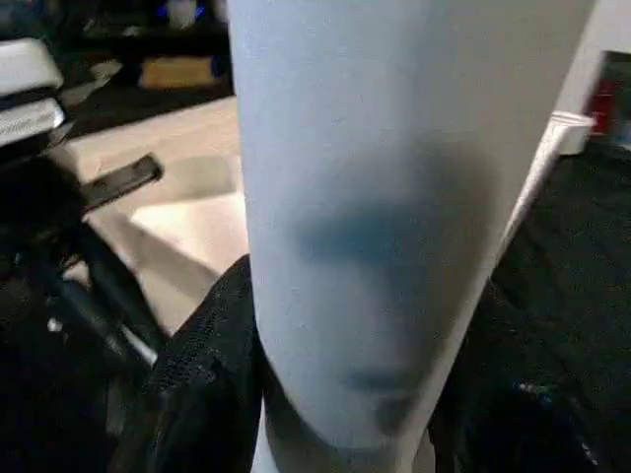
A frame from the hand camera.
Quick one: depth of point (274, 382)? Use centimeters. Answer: Approximately 7.1 centimeters
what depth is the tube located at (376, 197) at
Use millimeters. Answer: Approximately 48 millimeters
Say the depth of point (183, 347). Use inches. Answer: Approximately 2.4 inches
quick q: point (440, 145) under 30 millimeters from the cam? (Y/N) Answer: N
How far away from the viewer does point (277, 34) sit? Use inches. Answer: Approximately 1.7 inches
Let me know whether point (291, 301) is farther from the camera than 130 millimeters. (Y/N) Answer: N
